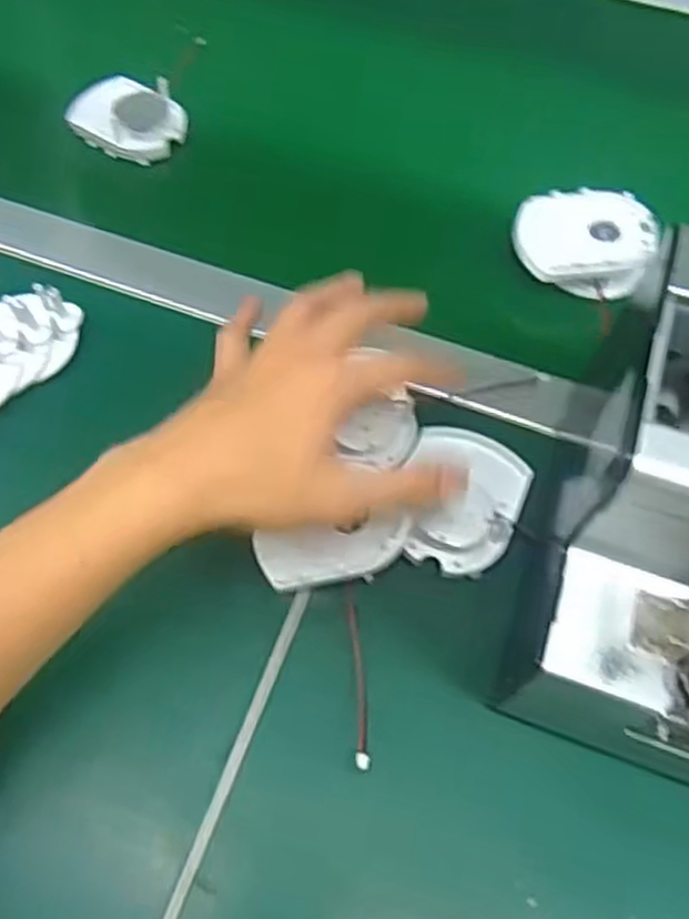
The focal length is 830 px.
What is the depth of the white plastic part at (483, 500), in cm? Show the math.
Edge pixels: (468, 430), (468, 577)
True size ≈ 7.5 cm
Size in pixels = 577 − 430 = 147 px
Depth = focal length × true size ÷ size in pixels = 830 × 7.5 ÷ 147 = 42.3 cm
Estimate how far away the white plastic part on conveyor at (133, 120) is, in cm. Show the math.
Edge pixels: (65, 120), (188, 120)
True size ≈ 8.6 cm
Size in pixels = 188 − 65 = 123 px
Depth = focal length × true size ÷ size in pixels = 830 × 8.6 ÷ 123 = 58.0 cm
